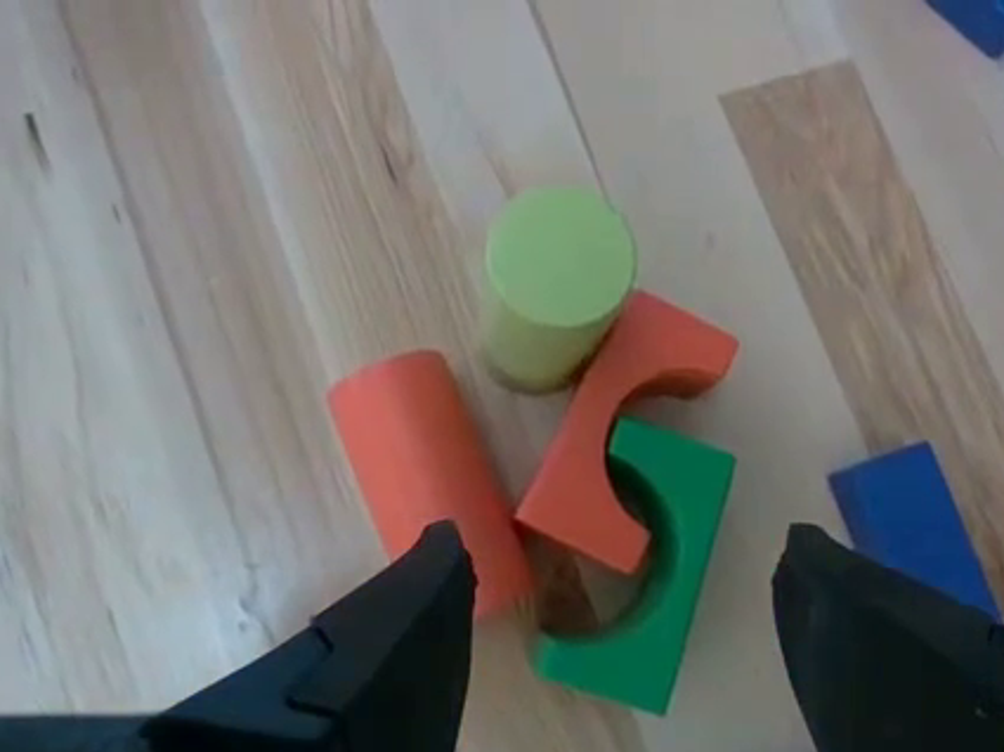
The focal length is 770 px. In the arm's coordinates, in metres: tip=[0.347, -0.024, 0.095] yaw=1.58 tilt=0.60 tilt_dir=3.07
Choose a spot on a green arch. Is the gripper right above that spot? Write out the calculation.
Green arch: at (660, 568)
Spot straight below the gripper: (574, 592)
Error right in the image ≈ 0.019 m
Error up in the image ≈ 0.005 m
Image right, in the arm's axes = (cos(yaw), sin(yaw)) = (cos(1.58), sin(1.58)) = (-0.009, 1.000)
Image up, in the arm's axes = (-sin(yaw), cos(yaw)) = (-1.000, -0.009)
Move = error right · image right + error up · image up = 0.019 · (-0.009, 1.000) + 0.005 · (-1.000, -0.009) = (-0.005, 0.019) m
Target = tip + move = (0.347, -0.024) + (-0.005, 0.019) = (0.342, -0.005) m
Length of the move = √((-0.005)² + 0.019²) = 0.01965 m
Lined up (within 0.02 m)? 0.01965 < 0.02, so yes
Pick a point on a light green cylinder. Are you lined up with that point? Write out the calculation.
Light green cylinder: at (556, 270)
Spot straight below the gripper: (574, 592)
Error right in the image ≈ -0.007 m
Error up in the image ≈ 0.058 m
Image right, in the arm's axes = (cos(yaw), sin(yaw)) = (cos(1.58), sin(1.58)) = (-0.009, 1.000)
Image up, in the arm's axes = (-sin(yaw), cos(yaw)) = (-1.000, -0.009)
Move = error right · image right + error up · image up = -0.007 · (-0.009, 1.000) + 0.058 · (-1.000, -0.009) = (-0.058, -0.008) m
Target = tip + move = (0.347, -0.024) + (-0.058, -0.008) = (0.289, -0.032) m
Length of the move = √((-0.058)² + (-0.008)²) = 0.059 m
Lined up (within 0.02 m)? 0.059 ≥ 0.02, so no
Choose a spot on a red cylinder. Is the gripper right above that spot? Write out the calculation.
Red cylinder: at (416, 462)
Spot straight below the gripper: (574, 592)
Error right in the image ≈ -0.036 m
Error up in the image ≈ 0.026 m
Image right, in the arm's axes = (cos(yaw), sin(yaw)) = (cos(1.58), sin(1.58)) = (-0.009, 1.000)
Image up, in the arm's axes = (-sin(yaw), cos(yaw)) = (-1.000, -0.009)
Move = error right · image right + error up · image up = -0.036 · (-0.009, 1.000) + 0.026 · (-1.000, -0.009) = (-0.026, -0.036) m
Target = tip + move = (0.347, -0.024) + (-0.026, -0.036) = (0.321, -0.060) m
Length of the move = √((-0.026)² + (-0.036)²) = 0.044 m
Lined up (within 0.02 m)? 0.044 ≥ 0.02, so no
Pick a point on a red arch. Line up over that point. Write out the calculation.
Red arch: at (582, 455)
Spot straight below the gripper: (574, 592)
Error right in the image ≈ 0.000 m
Error up in the image ≈ 0.029 m
Image right, in the arm's axes = (cos(yaw), sin(yaw)) = (cos(1.58), sin(1.58)) = (-0.009, 1.000)
Image up, in the arm's axes = (-sin(yaw), cos(yaw)) = (-1.000, -0.009)
Move = error right · image right + error up · image up = 0.000 · (-0.009, 1.000) + 0.029 · (-1.000, -0.009) = (-0.029, 0.000) m
Target = tip + move = (0.347, -0.024) + (-0.029, 0.000) = (0.318, -0.024) m
Length of the move = √((-0.029)² + 0.000²) = 0.029 m
Already lined up (within 0.02 m)? 0.029 ≥ 0.02, so no
